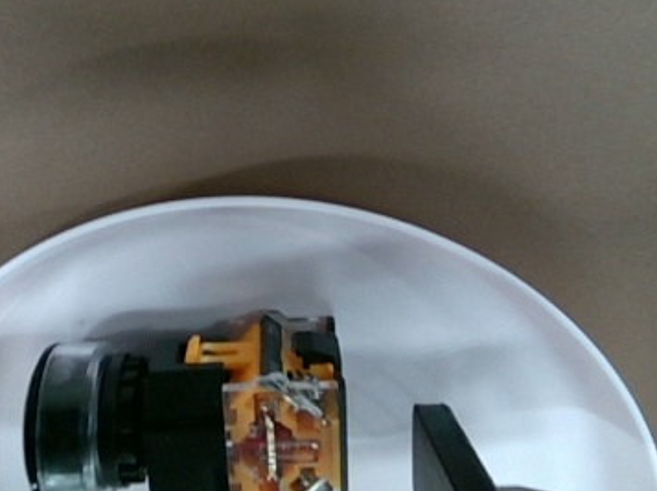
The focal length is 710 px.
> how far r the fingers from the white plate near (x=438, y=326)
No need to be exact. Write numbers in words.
six centimetres
